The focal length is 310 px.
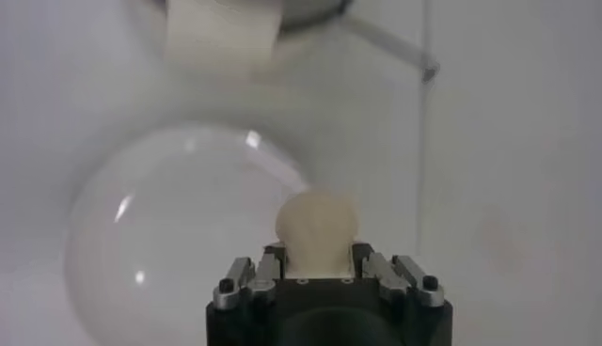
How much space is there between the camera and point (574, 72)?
61.8 cm

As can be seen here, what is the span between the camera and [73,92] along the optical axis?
1.184 feet

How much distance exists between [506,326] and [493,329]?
0.103ft

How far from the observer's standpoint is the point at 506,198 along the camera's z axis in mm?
562

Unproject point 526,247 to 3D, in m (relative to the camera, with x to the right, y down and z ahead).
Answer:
(0.408, 0.126, 0.562)

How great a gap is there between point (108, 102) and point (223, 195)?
17.7 centimetres

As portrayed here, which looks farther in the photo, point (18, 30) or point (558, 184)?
point (558, 184)

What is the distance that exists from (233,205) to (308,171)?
118 mm

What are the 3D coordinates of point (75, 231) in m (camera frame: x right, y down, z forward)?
(-0.258, 0.060, 0.348)

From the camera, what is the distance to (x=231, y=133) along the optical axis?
0.394 m

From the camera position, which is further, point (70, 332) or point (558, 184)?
point (558, 184)

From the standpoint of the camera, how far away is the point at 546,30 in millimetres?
605

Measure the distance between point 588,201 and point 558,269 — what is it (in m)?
0.159

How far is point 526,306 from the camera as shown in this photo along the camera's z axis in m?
0.517

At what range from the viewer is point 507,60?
1.886 feet

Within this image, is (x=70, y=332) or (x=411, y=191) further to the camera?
(x=411, y=191)

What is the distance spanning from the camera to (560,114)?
605 millimetres

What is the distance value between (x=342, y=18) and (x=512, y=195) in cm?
43.6

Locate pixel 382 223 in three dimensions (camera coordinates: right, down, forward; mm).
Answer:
(126, 71, 494)

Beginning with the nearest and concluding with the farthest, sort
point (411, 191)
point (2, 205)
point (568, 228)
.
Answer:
point (2, 205)
point (411, 191)
point (568, 228)

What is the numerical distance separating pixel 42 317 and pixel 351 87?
1.613 feet

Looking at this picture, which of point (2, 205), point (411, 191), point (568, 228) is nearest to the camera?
point (2, 205)

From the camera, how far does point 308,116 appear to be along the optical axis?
0.455 metres
